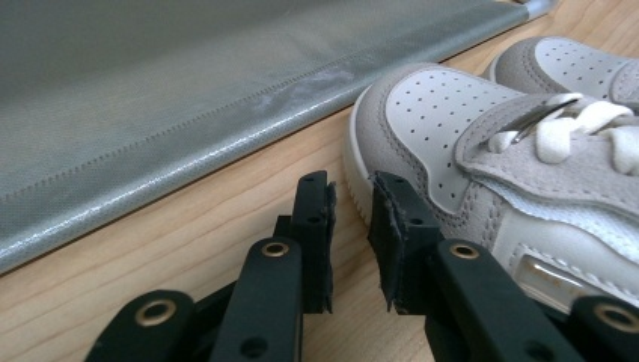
Question: Please tell me the depth of the spot at (x=544, y=178) as seen from the camera.
Answer: The spot at (x=544, y=178) sits about 0.084 m away.

Question: whether the spot at (x=187, y=254) is farther from the viewer than the spot at (x=507, y=189)
Write 1 for yes and 0 for no.
Answer: 1

Question: What's the depth of the spot at (x=184, y=109) in this frame?
Answer: Estimated at 0.145 m.

Question: What's the 3D distance the spot at (x=392, y=297) to the spot at (x=330, y=70)?
Answer: ~0.124 m

Question: Give me the depth of the spot at (x=568, y=138).
Answer: About 0.085 m.

Question: I'd like the distance from the camera to the spot at (x=330, y=70).
Answer: Looks like 0.168 m.

